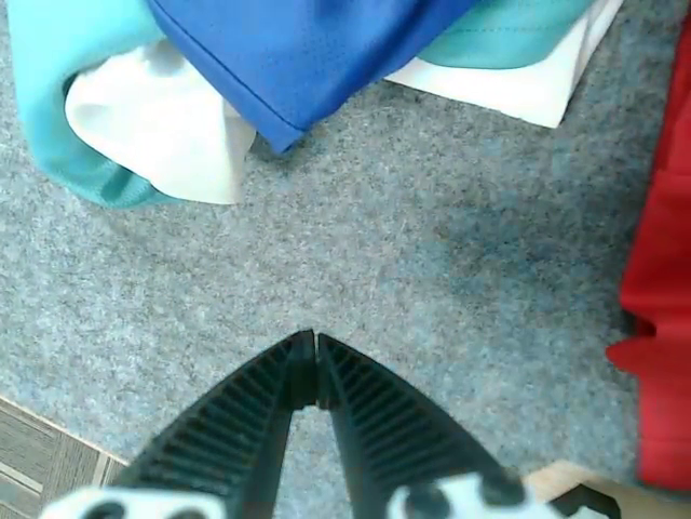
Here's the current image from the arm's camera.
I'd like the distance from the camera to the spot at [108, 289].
~8.6 inches
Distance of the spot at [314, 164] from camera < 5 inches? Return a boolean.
false
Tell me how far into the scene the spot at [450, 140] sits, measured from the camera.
~6.9 inches
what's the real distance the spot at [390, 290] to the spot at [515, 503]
~4.7 inches
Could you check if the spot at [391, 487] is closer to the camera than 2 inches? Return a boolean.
false
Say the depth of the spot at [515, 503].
~2.9 inches
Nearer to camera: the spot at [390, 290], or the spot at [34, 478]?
the spot at [390, 290]
